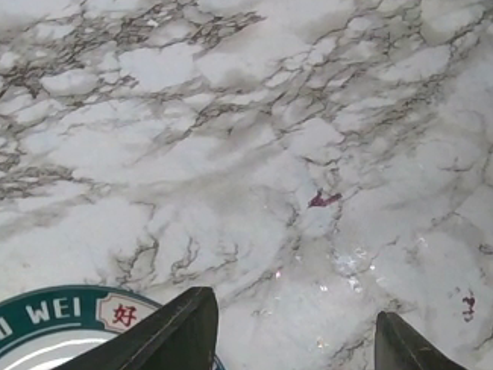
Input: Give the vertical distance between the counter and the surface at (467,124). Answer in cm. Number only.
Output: 0.0
